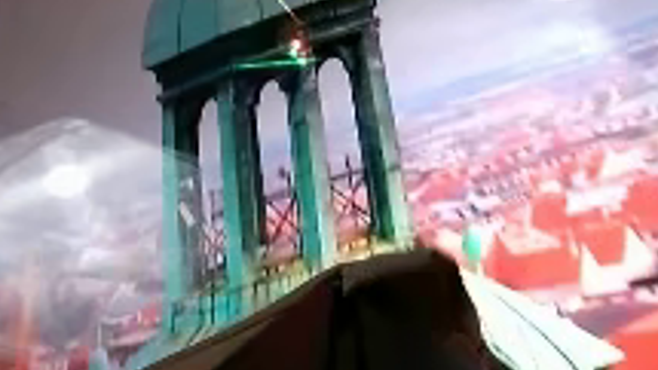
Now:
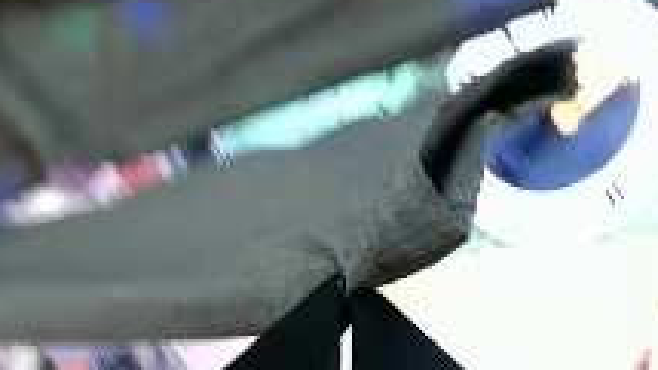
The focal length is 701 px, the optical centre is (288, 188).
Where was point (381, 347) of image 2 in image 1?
on the gripper
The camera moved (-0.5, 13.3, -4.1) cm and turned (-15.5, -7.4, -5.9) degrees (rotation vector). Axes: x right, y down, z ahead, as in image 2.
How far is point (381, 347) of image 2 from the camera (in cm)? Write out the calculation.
In image 1: it moves with the camera, so can't triangulate
Estimated depth ~ 12.4 cm
